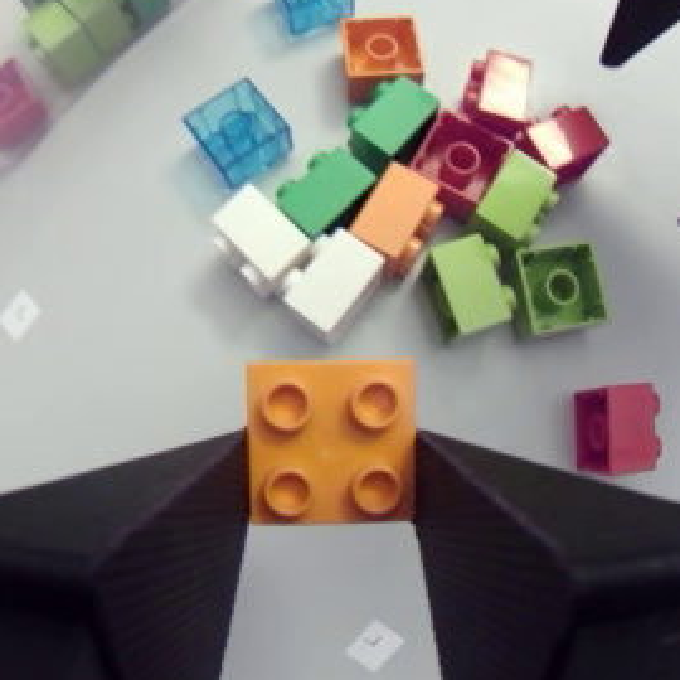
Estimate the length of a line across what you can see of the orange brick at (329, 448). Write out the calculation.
True size ~ 3.1 cm
Endpoints: (329, 361), (329, 522)
Size in the image = 522 - 361 = 161 px
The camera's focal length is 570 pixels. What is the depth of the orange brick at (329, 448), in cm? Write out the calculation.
Depth = focal length * true size / size in the image = 570 * 3.1 / 161 = 11.0 cm
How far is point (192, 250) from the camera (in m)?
0.225
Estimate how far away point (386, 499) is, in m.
0.103
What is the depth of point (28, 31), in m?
0.186
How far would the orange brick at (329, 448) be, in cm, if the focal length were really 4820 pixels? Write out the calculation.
Depth = focal length * true size / size in the image = 4820 * 3.1 / 161 = 92.8 cm
